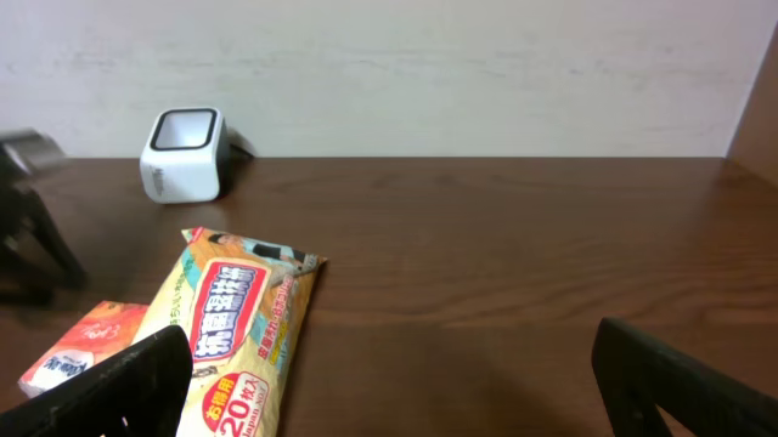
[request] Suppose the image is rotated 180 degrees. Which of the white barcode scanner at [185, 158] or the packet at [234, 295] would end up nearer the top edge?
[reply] the packet
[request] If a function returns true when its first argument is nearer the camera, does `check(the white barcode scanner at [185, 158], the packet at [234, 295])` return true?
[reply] no
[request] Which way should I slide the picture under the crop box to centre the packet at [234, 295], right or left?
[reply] right
